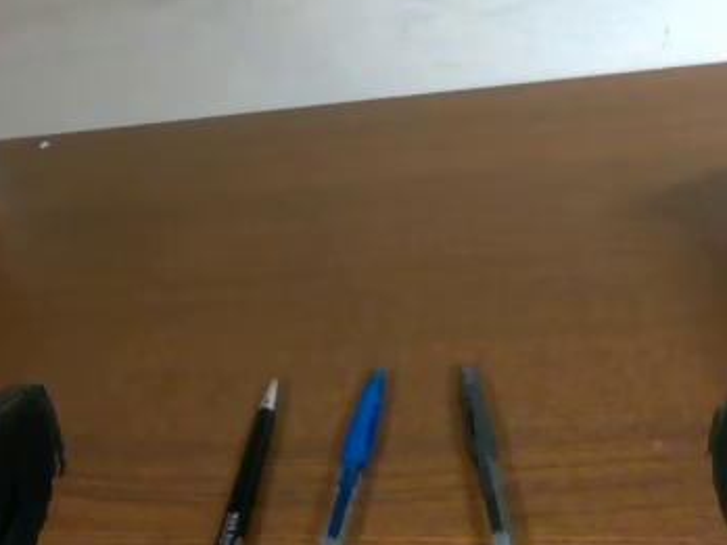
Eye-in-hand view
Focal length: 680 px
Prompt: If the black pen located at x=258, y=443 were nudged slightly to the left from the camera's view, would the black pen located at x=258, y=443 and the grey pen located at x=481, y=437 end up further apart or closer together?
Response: further apart

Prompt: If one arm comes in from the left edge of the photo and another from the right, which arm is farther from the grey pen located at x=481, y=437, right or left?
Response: left

